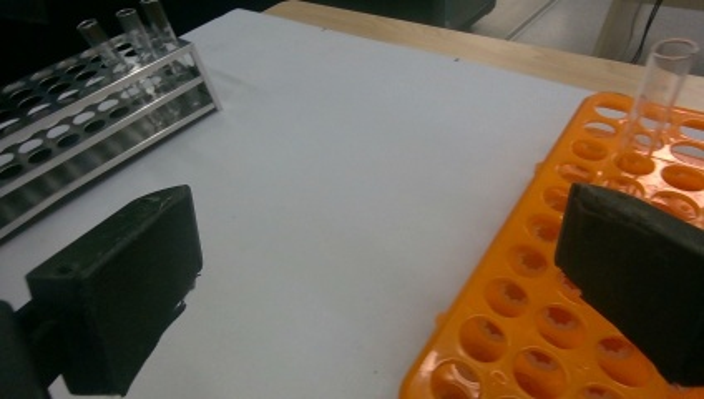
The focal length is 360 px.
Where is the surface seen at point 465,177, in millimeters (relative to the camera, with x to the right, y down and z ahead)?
(86, -17, 273)

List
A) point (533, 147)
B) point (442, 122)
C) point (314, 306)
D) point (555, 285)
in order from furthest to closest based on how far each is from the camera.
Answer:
point (442, 122) → point (533, 147) → point (314, 306) → point (555, 285)

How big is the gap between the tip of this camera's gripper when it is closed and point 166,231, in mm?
61

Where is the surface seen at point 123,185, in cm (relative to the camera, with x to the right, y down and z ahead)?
(-20.5, -1.2, 32.2)

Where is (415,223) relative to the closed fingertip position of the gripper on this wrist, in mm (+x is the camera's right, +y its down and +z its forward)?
(36, 10, 138)

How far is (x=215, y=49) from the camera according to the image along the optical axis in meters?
0.494

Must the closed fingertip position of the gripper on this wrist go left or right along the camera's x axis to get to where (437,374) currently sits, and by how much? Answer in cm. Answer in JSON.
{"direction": "right", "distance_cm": 2.5}

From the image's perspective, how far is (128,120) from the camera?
32.2 cm

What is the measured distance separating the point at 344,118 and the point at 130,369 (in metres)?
0.302

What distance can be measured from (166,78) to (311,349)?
289 mm

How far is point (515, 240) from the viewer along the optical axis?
0.175 m

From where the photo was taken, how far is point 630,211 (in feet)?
0.220

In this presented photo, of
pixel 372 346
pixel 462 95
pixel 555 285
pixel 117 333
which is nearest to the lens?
pixel 117 333

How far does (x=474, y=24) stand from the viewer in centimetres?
191.2

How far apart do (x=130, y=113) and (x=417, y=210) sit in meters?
0.268

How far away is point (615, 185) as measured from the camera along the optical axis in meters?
0.190

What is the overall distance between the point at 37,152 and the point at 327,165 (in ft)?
0.796

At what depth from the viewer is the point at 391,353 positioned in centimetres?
19.4

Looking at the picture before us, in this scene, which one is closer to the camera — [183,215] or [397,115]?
[183,215]

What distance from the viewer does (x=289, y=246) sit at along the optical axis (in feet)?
0.826

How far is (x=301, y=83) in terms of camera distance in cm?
40.0

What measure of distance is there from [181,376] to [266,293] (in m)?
0.064

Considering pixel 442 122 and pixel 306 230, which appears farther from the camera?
pixel 442 122

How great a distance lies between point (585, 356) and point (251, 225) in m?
0.215

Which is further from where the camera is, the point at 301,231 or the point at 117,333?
the point at 301,231

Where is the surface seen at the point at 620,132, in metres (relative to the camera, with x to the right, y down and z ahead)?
(0.161, -0.040, 0.215)

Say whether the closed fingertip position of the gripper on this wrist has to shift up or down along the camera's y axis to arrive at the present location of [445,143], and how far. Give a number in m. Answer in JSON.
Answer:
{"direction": "up", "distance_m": 0.053}
